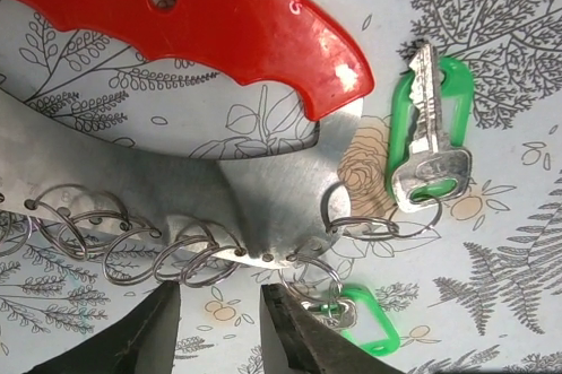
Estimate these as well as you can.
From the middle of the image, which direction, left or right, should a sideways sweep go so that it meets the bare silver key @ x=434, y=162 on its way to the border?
right
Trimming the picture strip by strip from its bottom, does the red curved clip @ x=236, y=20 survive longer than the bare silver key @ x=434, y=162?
yes
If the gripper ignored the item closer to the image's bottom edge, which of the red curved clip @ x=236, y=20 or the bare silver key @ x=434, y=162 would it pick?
the red curved clip
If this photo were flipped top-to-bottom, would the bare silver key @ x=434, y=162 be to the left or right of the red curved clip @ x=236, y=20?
right
